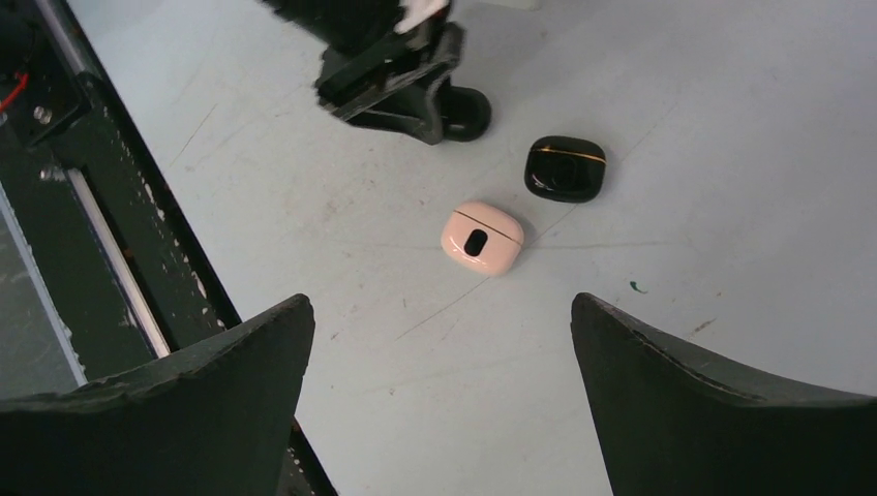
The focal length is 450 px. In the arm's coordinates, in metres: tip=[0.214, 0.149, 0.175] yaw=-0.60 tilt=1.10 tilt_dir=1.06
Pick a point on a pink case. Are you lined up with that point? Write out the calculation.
Pink case: pixel (482, 238)
Spot straight below the gripper: (482, 323)
Offset right in the picture: about 0.004 m
Offset up in the picture: about 0.055 m
Picture right, in the arm's axes = (cos(yaw), sin(yaw)) = (cos(-0.60), sin(-0.60)) = (0.825, -0.565)
Picture up, in the arm's axes = (-sin(yaw), cos(yaw)) = (0.565, 0.825)
Move = offset right * picture right + offset up * picture up = 0.004 * (0.825, -0.565) + 0.055 * (0.565, 0.825) = (0.034, 0.043) m
Target = tip + move = (0.214, 0.149) + (0.034, 0.043) = (0.248, 0.192) m
Length of the move = sqrt(0.034^2 + 0.043^2) = 0.055 m
Lined up (within 0.02 m)? 0.055 >= 0.02, so no
